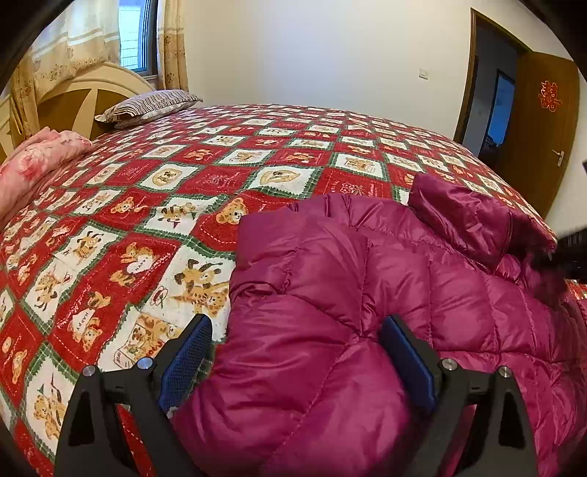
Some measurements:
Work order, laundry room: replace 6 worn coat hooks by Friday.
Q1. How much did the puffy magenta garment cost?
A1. The photo doesn't show a price, so I can't tell.

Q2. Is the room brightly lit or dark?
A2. Brightly lit

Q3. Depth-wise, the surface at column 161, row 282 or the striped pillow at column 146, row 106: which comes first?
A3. The surface at column 161, row 282

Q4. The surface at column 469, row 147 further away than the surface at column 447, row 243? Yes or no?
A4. Yes

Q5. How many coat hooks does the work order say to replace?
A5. 6 coat hooks

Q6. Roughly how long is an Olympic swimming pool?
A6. 50 metres

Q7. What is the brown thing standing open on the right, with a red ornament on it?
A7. A door

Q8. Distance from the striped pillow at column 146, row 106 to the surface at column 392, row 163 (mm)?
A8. Roughly 1133 mm

